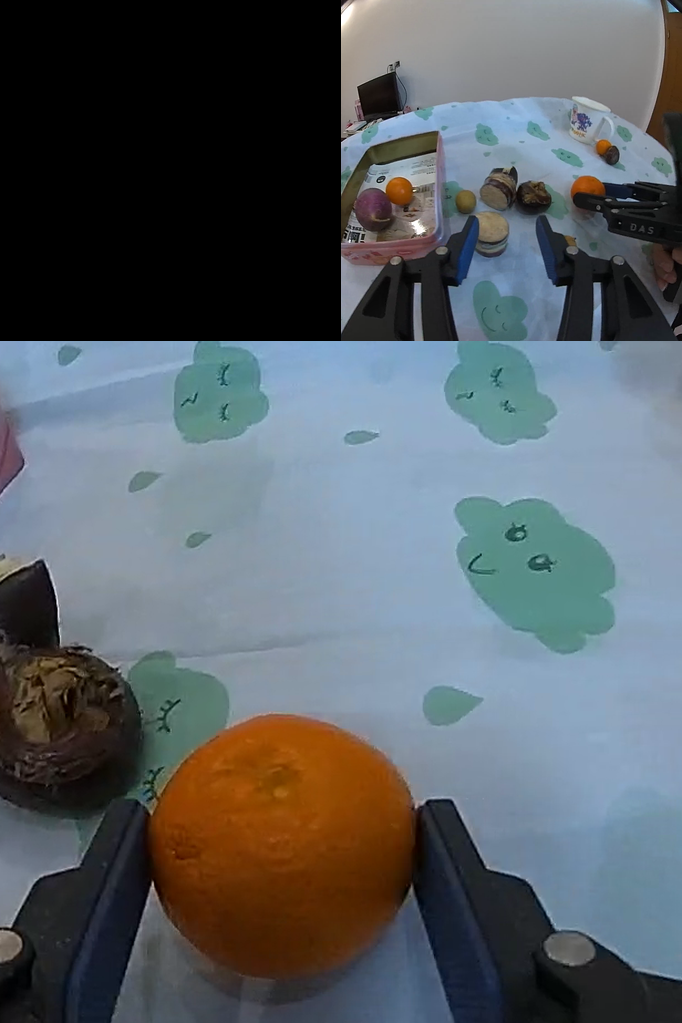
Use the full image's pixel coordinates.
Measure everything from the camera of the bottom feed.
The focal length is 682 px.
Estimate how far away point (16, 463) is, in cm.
28.8
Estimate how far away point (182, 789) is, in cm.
11.2
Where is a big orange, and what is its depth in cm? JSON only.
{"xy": [283, 860], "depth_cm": 9.9}
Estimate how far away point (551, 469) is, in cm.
22.1
